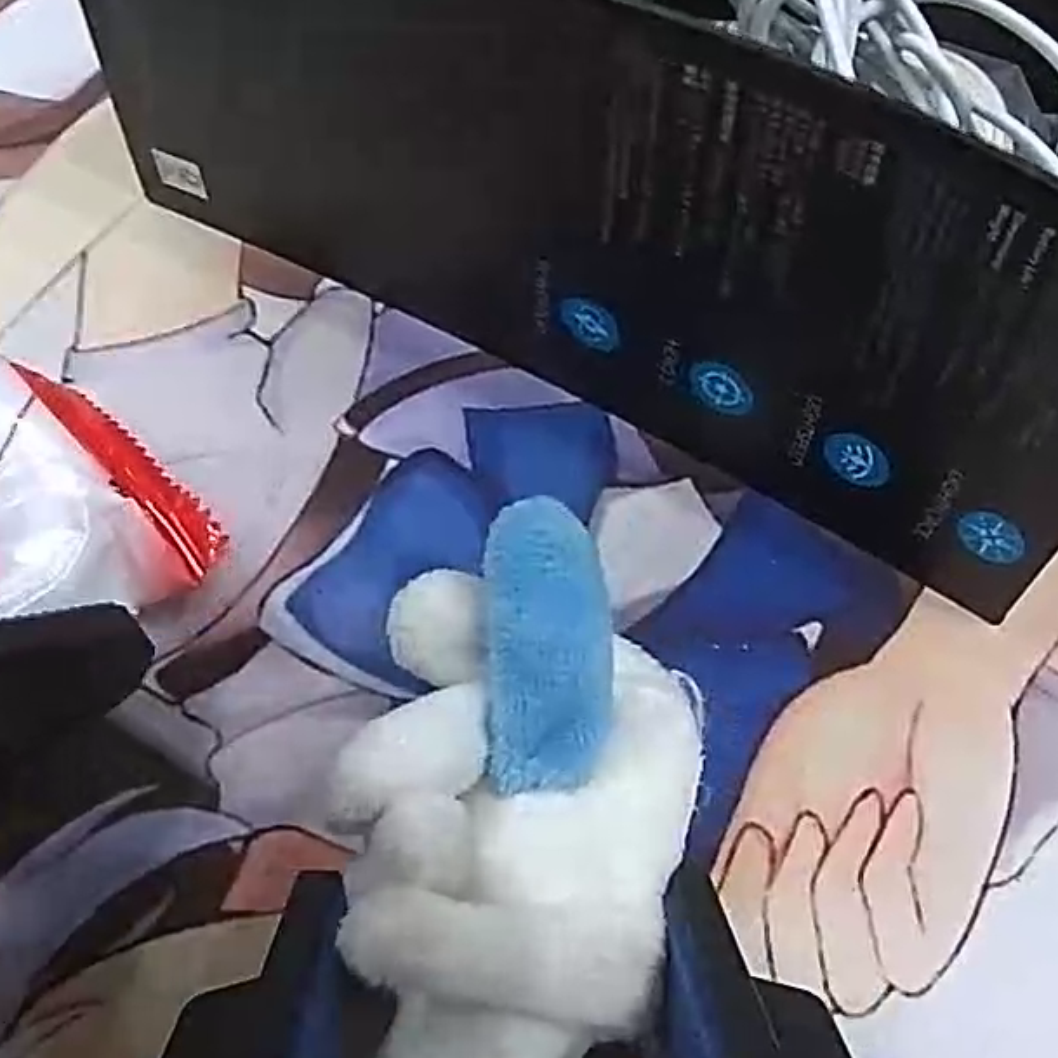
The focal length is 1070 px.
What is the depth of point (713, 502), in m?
0.16
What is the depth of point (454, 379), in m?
0.17
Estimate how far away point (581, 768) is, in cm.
11.2
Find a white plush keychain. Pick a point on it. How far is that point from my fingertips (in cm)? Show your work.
Where the fingertips would meet: pixel (509, 935), depth ≈ 12.9 cm
White plush keychain: pixel (522, 800), depth ≈ 11.0 cm
Ahead = object depth - fingertip depth = 11.0 - 12.9 = -1.9 cm
Right of the fingertips ≈ 0.1 cm
Down from the fingertips ≈ -2.0 cm
Straight-line distance = sqrt(ahead^2 + right^2 + down^2) = sqrt((-1.9)^2 + 0.1^2 + (-2.0)^2) = 2.8 cm
